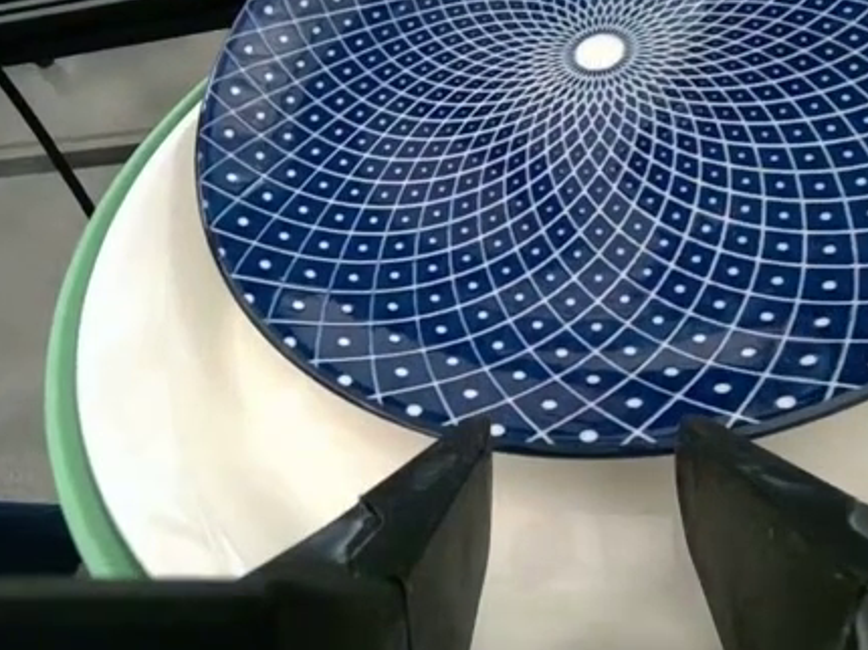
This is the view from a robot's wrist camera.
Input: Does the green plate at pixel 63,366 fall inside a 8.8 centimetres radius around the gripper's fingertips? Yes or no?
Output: No.
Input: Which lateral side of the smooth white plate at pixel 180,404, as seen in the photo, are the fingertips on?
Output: Right.
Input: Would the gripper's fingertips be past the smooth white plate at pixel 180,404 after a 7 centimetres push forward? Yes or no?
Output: Yes.
